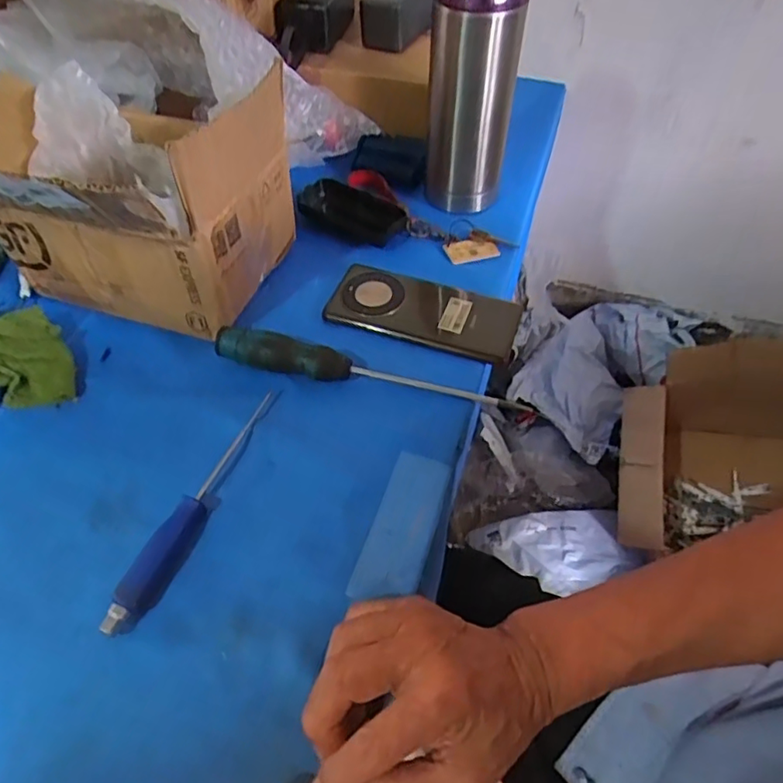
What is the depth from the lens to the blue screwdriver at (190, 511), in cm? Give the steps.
Opposite edges: (273, 391), (109, 636)
Actual span across the view ≈ 19.7 cm
Span in pixels = sqrt((273 - 109)^2 + (636 - 391)^2) = 295 px
Focal length ≈ 580 px
Depth = focal length * actual span / span in pixels = 580 * 19.7 / 295 = 38.7 cm
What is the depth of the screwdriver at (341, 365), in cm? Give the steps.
Opposite edges: (214, 344), (533, 408)
Actual span across the view ≈ 25.3 cm
Span in pixels = sqrt((533 - 214)^2 + (408 - 344)^2) = 325 px
Depth = focal length * actual span / span in pixels = 580 * 25.3 / 325 = 45.2 cm
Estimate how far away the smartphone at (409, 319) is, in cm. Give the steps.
Opposite edges: (334, 290), (514, 336)
Actual span across the view ≈ 16.4 cm
Span in pixels = sqrt((514 - 334)^2 + (336 - 290)^2) = 186 px
Depth = focal length * actual span / span in pixels = 580 * 16.4 / 186 = 51.1 cm
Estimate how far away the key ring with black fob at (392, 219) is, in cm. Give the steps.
Opposite edges: (314, 182), (497, 251)
Actual span across the view ≈ 19.5 cm
Span in pixels = sqrt((497 - 314)^2 + (251 - 182)^2) = 196 px
Depth = focal length * actual span / span in pixels = 580 * 19.5 / 196 = 57.7 cm
